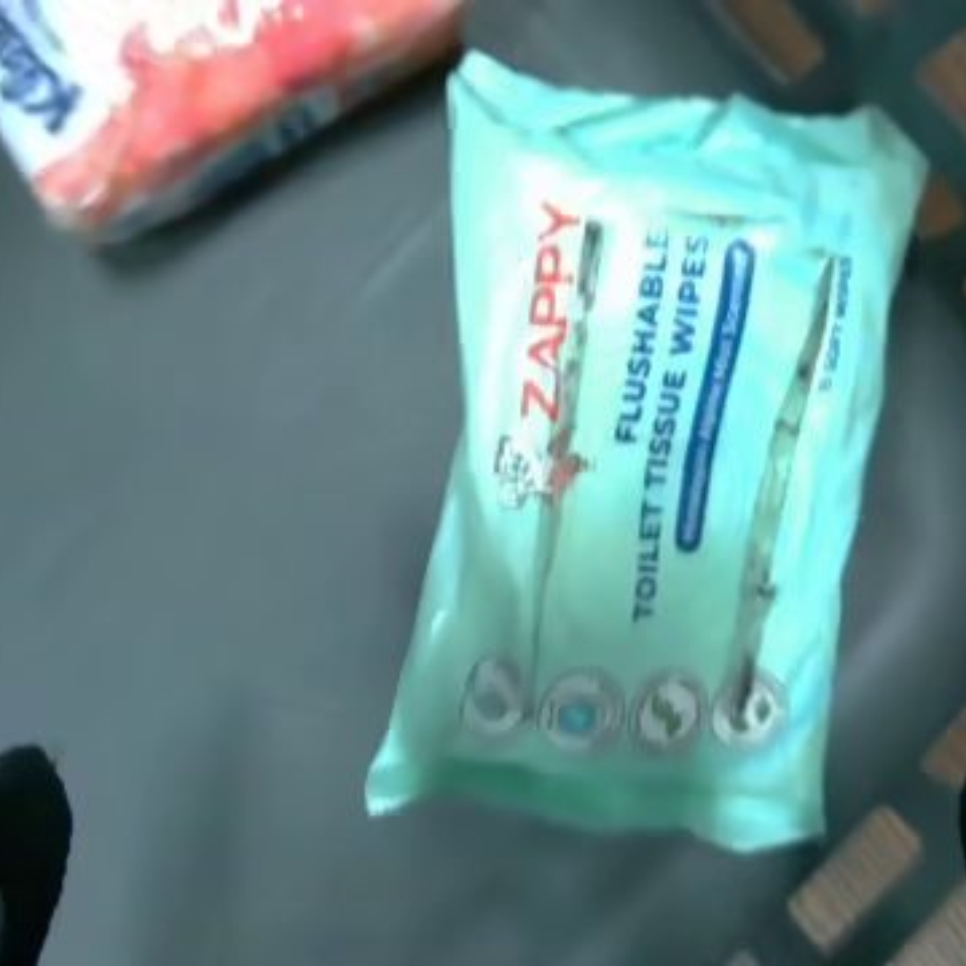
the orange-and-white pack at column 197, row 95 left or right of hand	left
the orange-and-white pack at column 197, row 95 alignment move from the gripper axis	47 millimeters to the left; 68 millimeters up
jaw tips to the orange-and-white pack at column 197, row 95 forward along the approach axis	69 millimeters
